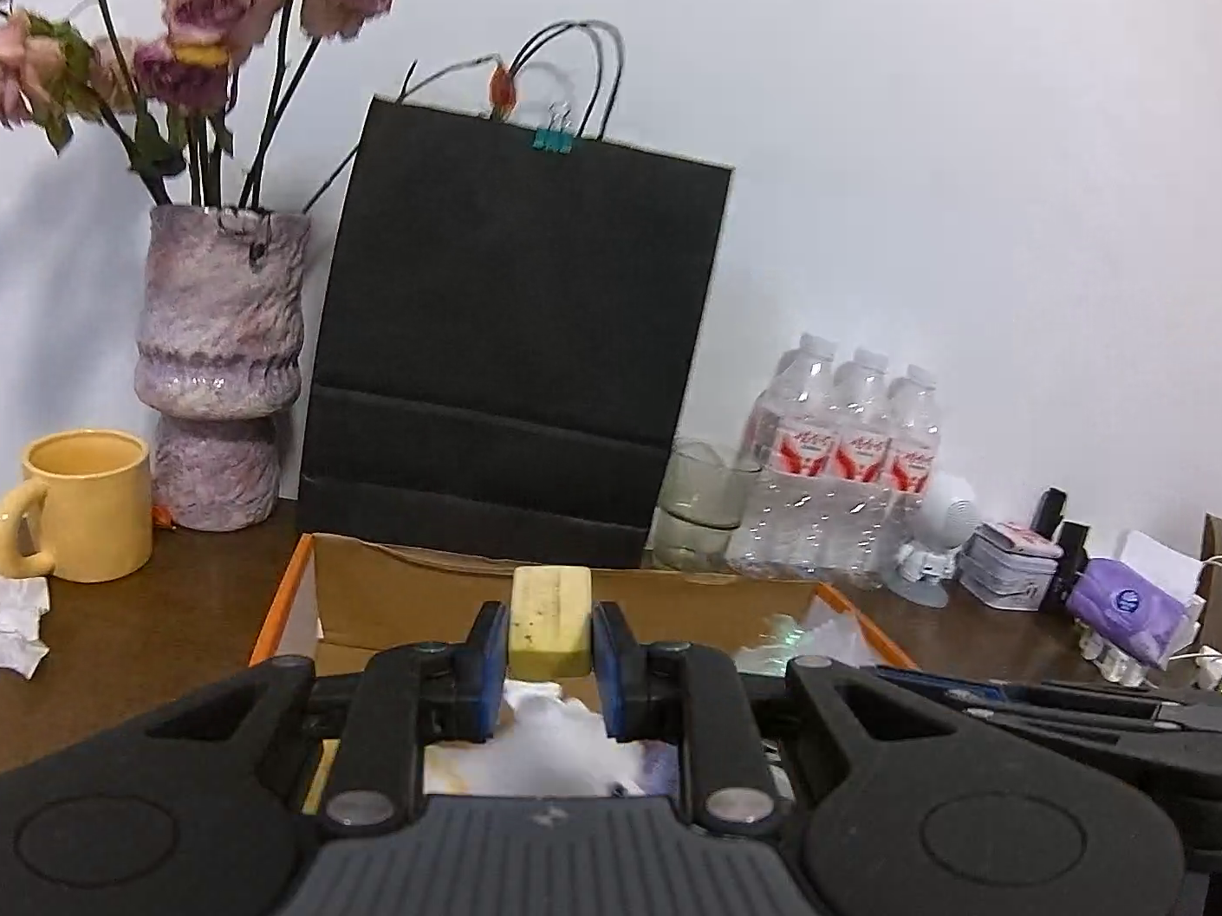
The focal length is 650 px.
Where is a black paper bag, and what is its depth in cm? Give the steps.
Pixel: (514, 302)
Edges: (323, 310), (686, 381)
Apparent span = sqrt((686 - 323)^2 + (381 - 310)^2) = 370 px
Real span ≈ 24.8 cm
Depth = focal length * real span / apparent span = 650 * 24.8 / 370 = 43.6 cm
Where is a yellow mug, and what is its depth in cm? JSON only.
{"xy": [81, 498], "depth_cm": 32.0}
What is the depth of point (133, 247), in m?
0.47
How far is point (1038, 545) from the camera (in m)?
0.58
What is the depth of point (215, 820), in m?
0.05
